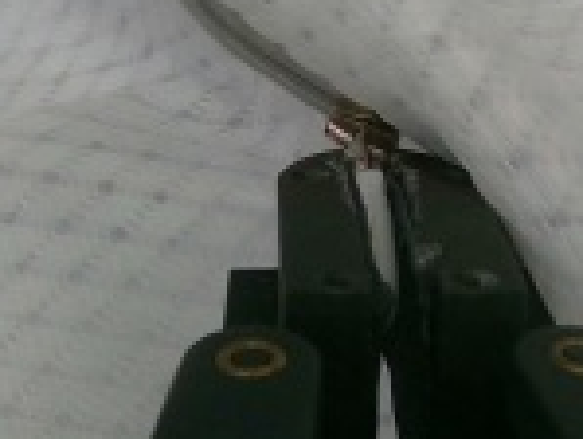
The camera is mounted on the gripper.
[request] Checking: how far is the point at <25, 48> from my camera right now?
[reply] about 0.144 meters
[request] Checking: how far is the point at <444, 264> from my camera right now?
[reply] about 0.080 meters
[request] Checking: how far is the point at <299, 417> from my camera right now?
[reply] about 0.064 meters
